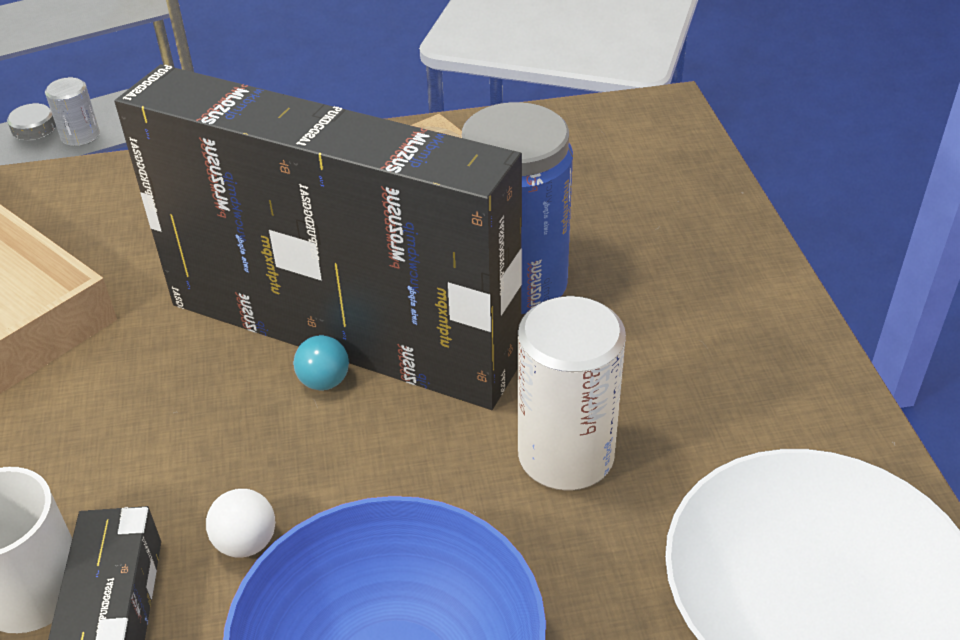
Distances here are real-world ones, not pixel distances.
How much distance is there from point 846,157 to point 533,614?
2.055 meters

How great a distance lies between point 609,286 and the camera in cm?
89.1

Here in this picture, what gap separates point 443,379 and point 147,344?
0.239 meters

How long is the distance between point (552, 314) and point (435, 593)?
0.185 meters

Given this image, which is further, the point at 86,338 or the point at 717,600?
the point at 86,338

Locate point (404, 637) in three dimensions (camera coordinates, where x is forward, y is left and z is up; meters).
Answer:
(0.659, 0.045, -0.189)

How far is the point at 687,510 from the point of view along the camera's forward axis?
2.244 feet

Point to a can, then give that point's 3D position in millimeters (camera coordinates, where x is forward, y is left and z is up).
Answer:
(569, 391), at (671, -54, -43)

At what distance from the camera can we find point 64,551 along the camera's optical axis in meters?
0.665

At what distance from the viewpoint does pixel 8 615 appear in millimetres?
659

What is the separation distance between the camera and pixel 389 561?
679mm

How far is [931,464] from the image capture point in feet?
2.464

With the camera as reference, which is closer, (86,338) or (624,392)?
(624,392)

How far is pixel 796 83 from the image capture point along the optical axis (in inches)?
105.26

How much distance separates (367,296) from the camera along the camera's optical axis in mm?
773

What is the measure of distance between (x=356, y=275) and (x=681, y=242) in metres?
0.306

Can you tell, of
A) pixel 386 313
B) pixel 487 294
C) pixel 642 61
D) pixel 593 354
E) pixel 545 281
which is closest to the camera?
pixel 593 354

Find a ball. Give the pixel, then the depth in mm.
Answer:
(321, 363), 787 mm

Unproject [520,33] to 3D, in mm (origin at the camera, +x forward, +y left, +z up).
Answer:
(1954, -72, 506)
